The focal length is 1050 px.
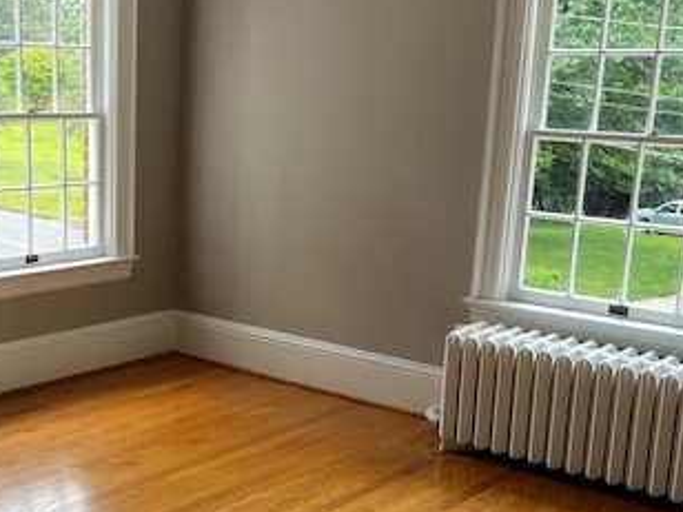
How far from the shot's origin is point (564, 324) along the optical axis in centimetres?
457

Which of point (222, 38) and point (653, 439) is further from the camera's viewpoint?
point (222, 38)

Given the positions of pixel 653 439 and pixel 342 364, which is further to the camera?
pixel 342 364

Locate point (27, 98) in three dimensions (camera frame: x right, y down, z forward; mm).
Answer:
(-1499, -758, 4957)

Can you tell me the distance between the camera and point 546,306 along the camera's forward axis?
470cm

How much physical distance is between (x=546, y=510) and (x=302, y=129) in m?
2.25

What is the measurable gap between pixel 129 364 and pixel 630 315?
2628mm

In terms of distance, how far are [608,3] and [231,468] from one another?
2394 millimetres

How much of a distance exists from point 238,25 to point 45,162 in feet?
4.01

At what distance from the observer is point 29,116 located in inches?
195

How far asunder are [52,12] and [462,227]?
2193 mm

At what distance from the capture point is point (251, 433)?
15.4 ft

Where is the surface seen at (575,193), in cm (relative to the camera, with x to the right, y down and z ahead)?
(96, -25, 461)

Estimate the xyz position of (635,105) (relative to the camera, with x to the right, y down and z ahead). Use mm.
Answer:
(1151, -589, 4447)

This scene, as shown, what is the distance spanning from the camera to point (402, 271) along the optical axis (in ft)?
16.6

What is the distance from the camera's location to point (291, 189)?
17.7ft

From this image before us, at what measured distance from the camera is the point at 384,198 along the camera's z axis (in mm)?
5075

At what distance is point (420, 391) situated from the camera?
5054mm

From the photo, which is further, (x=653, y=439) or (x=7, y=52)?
(x=7, y=52)

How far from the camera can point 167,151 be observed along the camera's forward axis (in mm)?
5717

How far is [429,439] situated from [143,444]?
4.20 ft
